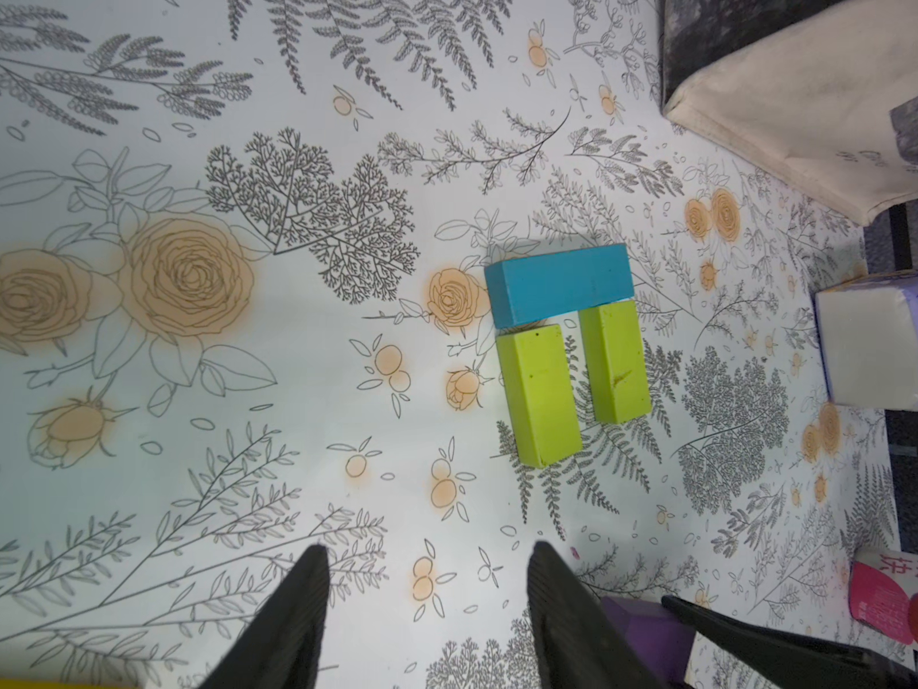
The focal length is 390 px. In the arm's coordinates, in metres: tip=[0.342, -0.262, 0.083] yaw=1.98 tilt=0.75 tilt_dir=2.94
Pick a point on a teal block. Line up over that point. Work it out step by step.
Teal block: at (557, 283)
Spot straight below the gripper: (344, 499)
Error right in the picture ~ 0.101 m
Error up in the picture ~ 0.089 m
Picture right, in the arm's axes = (cos(yaw), sin(yaw)) = (cos(1.98), sin(1.98)) = (-0.398, 0.917)
Picture up, in the arm's axes = (-sin(yaw), cos(yaw)) = (-0.917, -0.398)
Move = error right * picture right + error up * picture up = 0.101 * (-0.398, 0.917) + 0.089 * (-0.917, -0.398) = (-0.122, 0.057) m
New position = tip + move = (0.342, -0.262) + (-0.122, 0.057) = (0.220, -0.205) m
Length of the move = sqrt((-0.122)**2 + 0.057**2) = 0.135 m
Lined up to begin with (within 0.02 m)? 0.135 >= 0.02, so no
